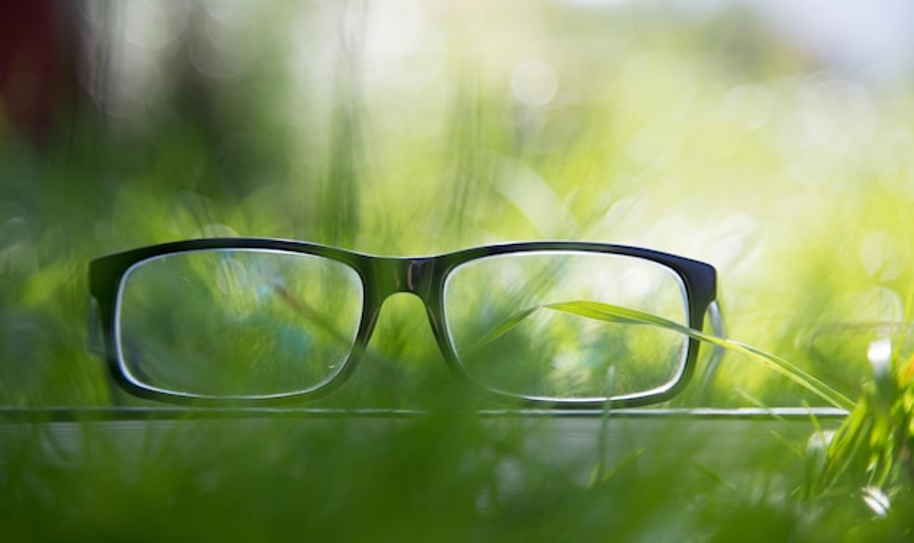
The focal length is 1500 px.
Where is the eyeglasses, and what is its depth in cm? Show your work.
Location: (343, 295)
Endpoints: (98, 313), (716, 317)
Size in the image = √((716 − 98)² + (317 − 313)²) = 618 px
True size ≈ 13.8 cm
Depth = focal length × true size / size in the image = 1500 × 13.8 / 618 = 33.5 cm
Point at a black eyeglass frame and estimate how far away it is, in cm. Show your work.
Location: (378, 291)
Endpoints: (98, 304), (716, 308)
Size in the image = √((716 − 98)² + (308 − 304)²) = 618 px
True size ≈ 14.2 cm
Depth = focal length × true size / size in the image = 1500 × 14.2 / 618 = 34.5 cm
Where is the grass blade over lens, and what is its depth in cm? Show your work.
Location: (676, 327)
Endpoints: (507, 318), (851, 403)
Size in the image = √((851 − 507)² + (403 − 318)²) = 354 px
True size ≈ 6.6 cm
Depth = focal length × true size / size in the image = 1500 × 6.6 / 354 = 28.0 cm
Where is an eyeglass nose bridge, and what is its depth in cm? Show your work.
Location: (403, 276)
Endpoints: (374, 276), (431, 275)
Size in the image = √((431 − 374)² + (276 − 275)²) = 57 px
True size ≈ 1.3 cm
Depth = focal length × true size / size in the image = 1500 × 1.3 / 57 = 34.2 cm
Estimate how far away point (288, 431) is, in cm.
25.3
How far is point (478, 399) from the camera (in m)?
0.257
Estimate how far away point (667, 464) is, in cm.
24.9
